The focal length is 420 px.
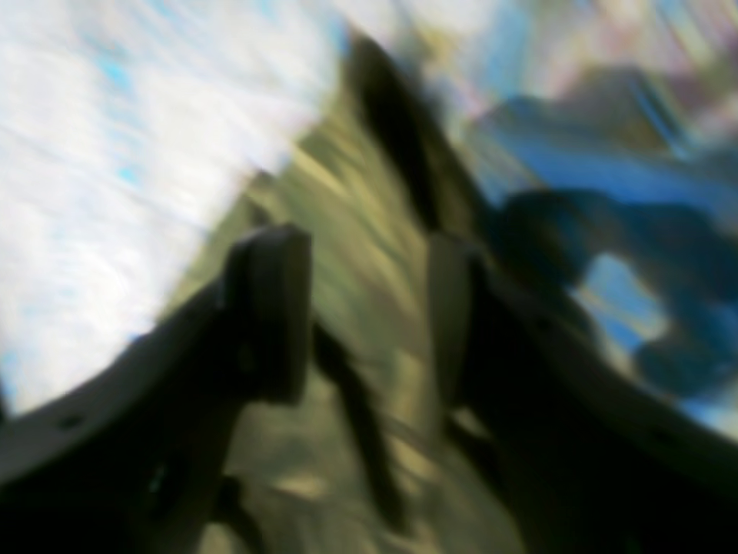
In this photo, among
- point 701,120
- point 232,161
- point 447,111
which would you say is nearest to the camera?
point 701,120

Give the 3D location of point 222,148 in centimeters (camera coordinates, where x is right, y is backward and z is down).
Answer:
(-9.4, -26.8, -8.2)

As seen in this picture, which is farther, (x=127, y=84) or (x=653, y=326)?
(x=127, y=84)

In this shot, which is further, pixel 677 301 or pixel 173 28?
pixel 173 28

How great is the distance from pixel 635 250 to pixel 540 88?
0.220 ft

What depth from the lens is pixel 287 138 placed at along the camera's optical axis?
0.232 m

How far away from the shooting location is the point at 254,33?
235 millimetres

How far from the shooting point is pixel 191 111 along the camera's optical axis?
0.923 feet

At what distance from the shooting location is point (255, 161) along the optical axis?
0.824 ft

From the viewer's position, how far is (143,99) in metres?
0.316

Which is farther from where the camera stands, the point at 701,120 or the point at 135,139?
the point at 135,139

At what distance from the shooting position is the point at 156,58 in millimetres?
295

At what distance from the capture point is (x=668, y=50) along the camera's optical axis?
13.1 cm

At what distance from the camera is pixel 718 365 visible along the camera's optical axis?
0.136 m

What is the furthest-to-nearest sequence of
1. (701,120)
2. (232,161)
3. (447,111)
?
(232,161)
(447,111)
(701,120)

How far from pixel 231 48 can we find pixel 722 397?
28.4cm

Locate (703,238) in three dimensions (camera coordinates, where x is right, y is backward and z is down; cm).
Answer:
(10.5, -13.3, -1.2)

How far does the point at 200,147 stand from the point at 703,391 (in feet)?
0.964

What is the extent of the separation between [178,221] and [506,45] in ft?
0.831

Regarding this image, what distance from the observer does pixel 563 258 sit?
160mm

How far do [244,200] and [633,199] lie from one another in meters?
0.207

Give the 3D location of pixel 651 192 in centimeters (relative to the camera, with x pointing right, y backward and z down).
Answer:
(9.3, -14.0, -2.8)

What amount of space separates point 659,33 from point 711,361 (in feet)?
0.344
